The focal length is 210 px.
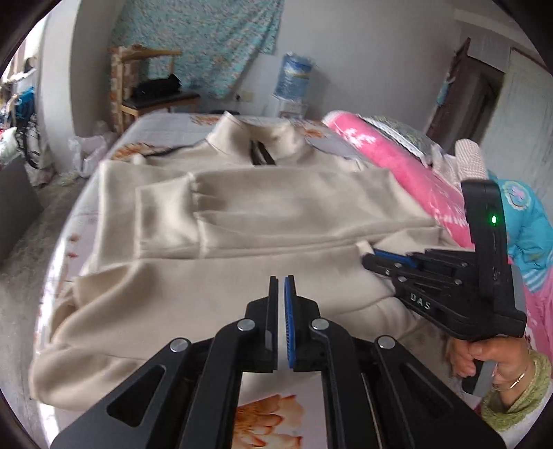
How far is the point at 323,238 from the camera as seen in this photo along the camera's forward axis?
0.213 meters

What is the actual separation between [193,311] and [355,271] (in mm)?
152

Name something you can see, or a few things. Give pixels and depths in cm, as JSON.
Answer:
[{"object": "floral bedsheet", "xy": [270, 411], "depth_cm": 11.3}, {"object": "large beige sweatshirt", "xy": [263, 214], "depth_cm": 23.2}]

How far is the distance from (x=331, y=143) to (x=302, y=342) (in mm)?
512

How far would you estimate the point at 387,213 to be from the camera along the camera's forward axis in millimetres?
285

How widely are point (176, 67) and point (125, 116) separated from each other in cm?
59.0

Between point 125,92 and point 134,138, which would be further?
point 125,92

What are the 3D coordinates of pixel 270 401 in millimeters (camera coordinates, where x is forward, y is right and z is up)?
(118, -5, -122)

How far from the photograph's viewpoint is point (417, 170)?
0.439m

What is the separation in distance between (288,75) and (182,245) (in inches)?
65.29

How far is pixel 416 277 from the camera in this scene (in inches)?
5.75

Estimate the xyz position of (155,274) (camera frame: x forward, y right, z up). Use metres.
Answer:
(0.149, -0.098, -0.033)

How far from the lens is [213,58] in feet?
3.823

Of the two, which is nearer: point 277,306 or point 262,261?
point 277,306

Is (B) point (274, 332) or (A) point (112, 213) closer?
(B) point (274, 332)

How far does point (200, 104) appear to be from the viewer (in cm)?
139.7

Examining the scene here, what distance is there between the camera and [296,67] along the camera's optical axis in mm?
1229

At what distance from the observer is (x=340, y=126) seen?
0.638 m
